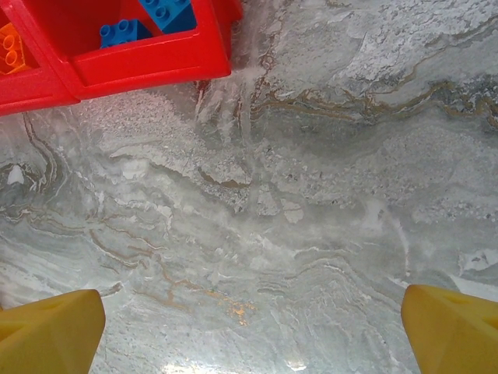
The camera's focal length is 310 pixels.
> The blue brick seen at (x=128, y=30) left of the gripper? Answer yes or no.
Yes.
> Distance the end effector must still advance to come level with the blue brick seen at (x=128, y=30)? A rough figure will do.
Around 18 cm.
> According to the camera on the gripper, do we move up or down to point at the blue brick seen at (x=128, y=30)?
Up.
